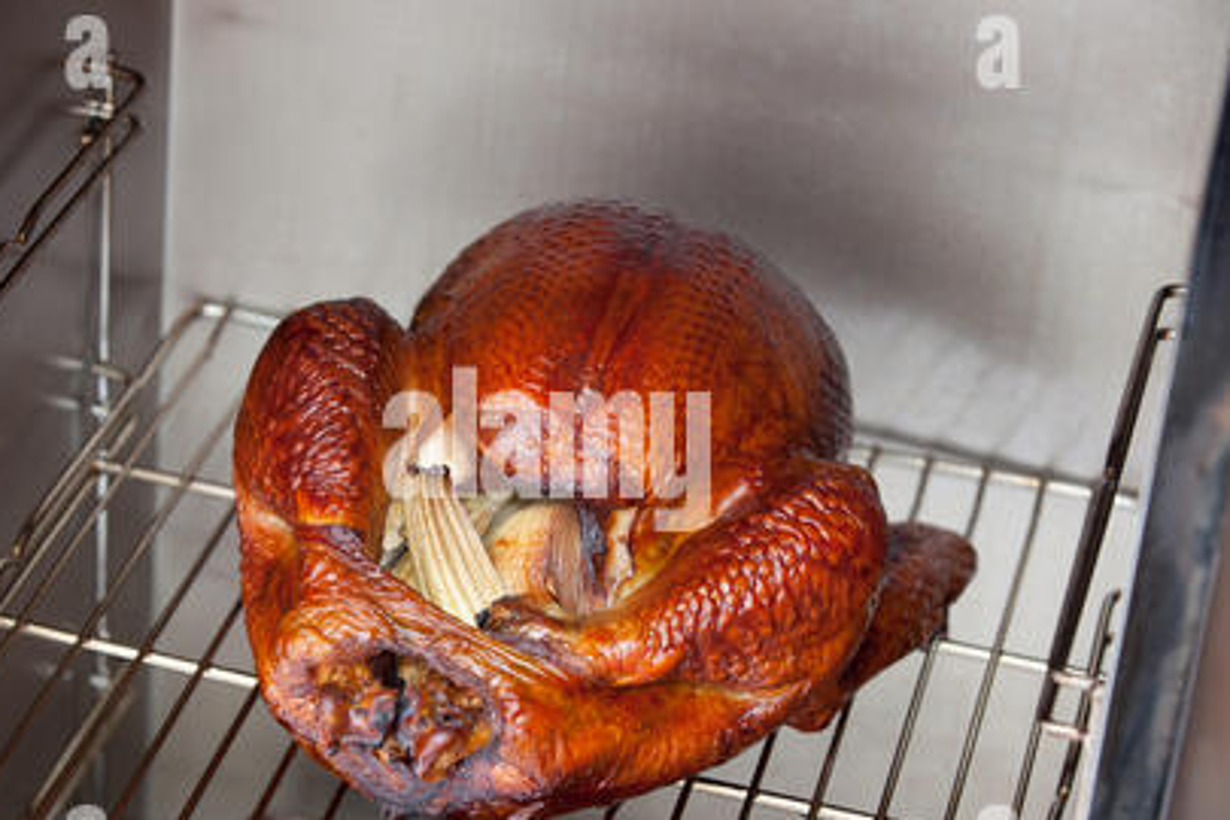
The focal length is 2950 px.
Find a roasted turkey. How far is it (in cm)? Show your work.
Location: (569, 566)
Endpoints: (247, 572), (964, 542)
Apparent span = √((964 - 247)² + (572 - 542)²) = 718 px
Physical span ≈ 29.0 cm
Depth = focal length × physical span / apparent span = 2950 × 29.0 / 718 = 119.2 cm
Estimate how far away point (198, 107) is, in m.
1.490
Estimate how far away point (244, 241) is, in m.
1.516
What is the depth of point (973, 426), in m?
1.452
